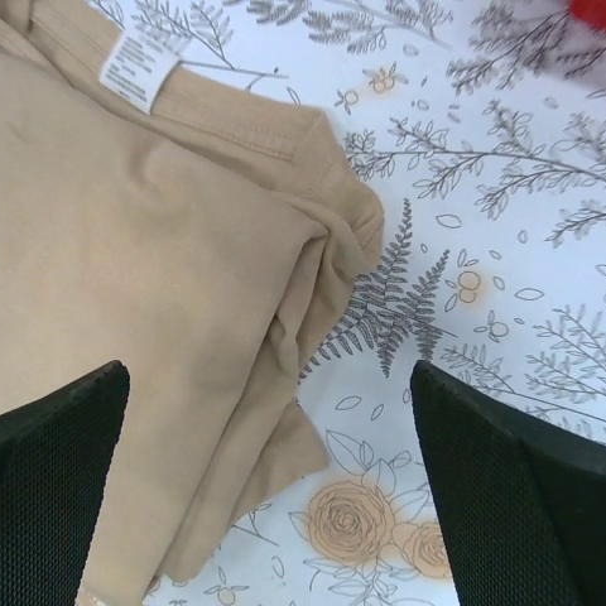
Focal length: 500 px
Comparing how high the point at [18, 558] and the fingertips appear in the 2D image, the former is lower.
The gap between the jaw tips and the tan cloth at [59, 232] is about 0.131 m.
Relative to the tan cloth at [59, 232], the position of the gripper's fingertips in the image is lower.
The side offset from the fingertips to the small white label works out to 0.063 m left.
